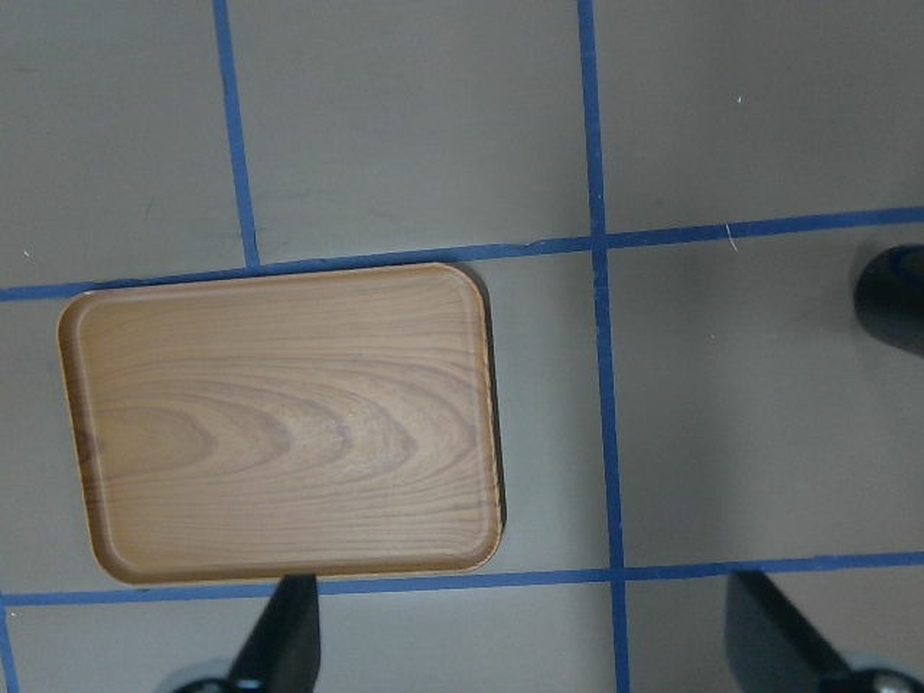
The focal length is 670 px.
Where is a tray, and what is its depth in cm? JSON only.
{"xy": [275, 426], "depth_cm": 49.0}
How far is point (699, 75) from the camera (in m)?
0.44
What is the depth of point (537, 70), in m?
0.44
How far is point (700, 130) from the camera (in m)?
0.44
